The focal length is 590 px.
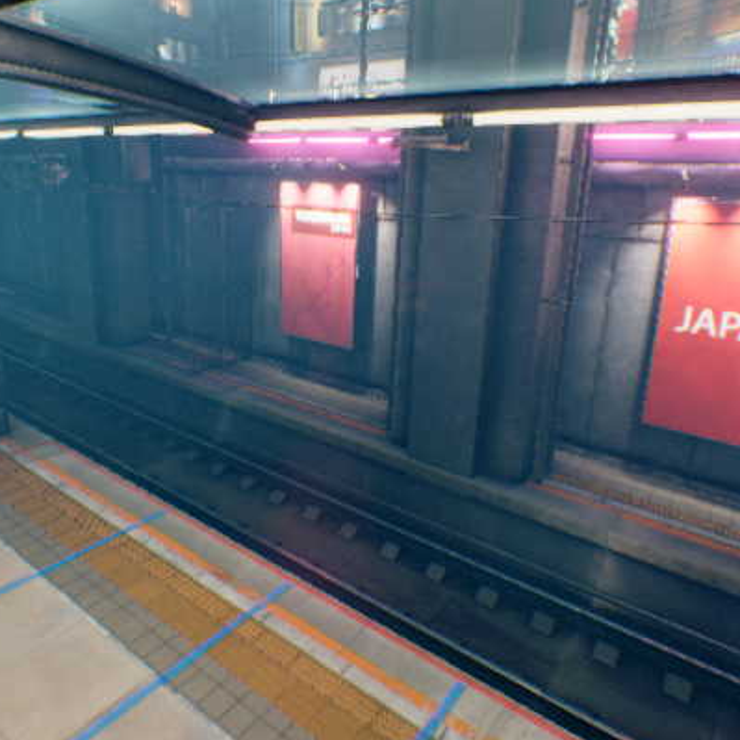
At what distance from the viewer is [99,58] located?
14.0 ft

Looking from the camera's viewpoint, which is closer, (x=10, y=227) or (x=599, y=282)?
(x=599, y=282)

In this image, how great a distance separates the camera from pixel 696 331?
11.4m

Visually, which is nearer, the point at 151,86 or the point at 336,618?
the point at 151,86

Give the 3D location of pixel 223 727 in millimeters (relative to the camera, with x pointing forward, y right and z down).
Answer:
(6857, -1666, 3977)

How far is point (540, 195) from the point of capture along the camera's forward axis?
10716 mm

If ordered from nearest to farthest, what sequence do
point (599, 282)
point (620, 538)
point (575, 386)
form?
point (620, 538) < point (599, 282) < point (575, 386)

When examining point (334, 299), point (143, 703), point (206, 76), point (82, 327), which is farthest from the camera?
point (206, 76)

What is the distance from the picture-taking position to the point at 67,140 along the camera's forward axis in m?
18.0

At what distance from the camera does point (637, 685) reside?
953 cm

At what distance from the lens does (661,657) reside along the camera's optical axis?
388 inches

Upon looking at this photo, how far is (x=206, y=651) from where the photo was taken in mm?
7826

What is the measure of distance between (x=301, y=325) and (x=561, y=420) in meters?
7.36

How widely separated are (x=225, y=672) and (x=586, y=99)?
291 inches

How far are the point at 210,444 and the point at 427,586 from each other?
6842 millimetres

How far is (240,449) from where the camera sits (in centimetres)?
1598

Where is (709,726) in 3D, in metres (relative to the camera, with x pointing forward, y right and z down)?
(8.96, 4.63, 4.86)

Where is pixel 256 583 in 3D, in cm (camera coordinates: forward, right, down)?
(915, -174, 320)

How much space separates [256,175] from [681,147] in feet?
36.5

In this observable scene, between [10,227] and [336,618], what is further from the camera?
[10,227]

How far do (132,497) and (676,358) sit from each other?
10.6 metres

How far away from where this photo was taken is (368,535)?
1262 cm

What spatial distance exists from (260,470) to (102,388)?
8.33 metres
